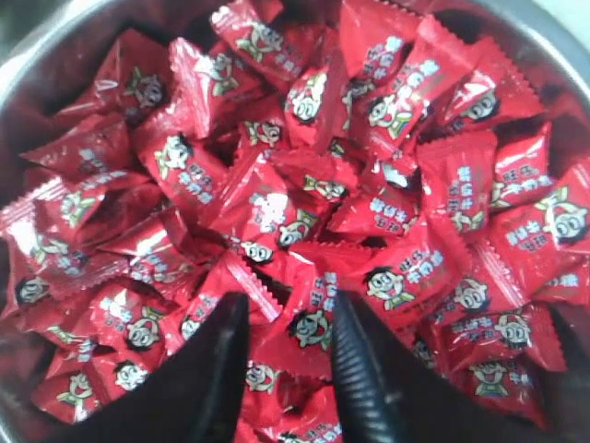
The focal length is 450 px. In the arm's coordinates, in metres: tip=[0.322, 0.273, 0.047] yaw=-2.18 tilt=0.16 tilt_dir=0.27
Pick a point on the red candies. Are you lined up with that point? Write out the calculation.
Red candies: pixel (277, 212)
Where the gripper would land: (300, 283)
Error right in the image ≈ -0.008 m
Error up in the image ≈ 0.021 m
Image right, in the arm's axes = (cos(yaw), sin(yaw)) = (cos(-2.18), sin(-2.18)) = (-0.572, -0.820)
Image up, in the arm's axes = (-sin(yaw), cos(yaw)) = (0.820, -0.572)
Move = error right × image right + error up × image up = -0.008 × (-0.572, -0.820) + 0.021 × (0.820, -0.572) = (0.022, -0.005) m
New position = tip + move = (0.322, 0.273) + (0.022, -0.005) = (0.344, 0.268) m
Distance to move = √(0.022² + (-0.005)²) = 0.023 m
Lined up (within 0.02 m)? 0.023 ≥ 0.02, so no
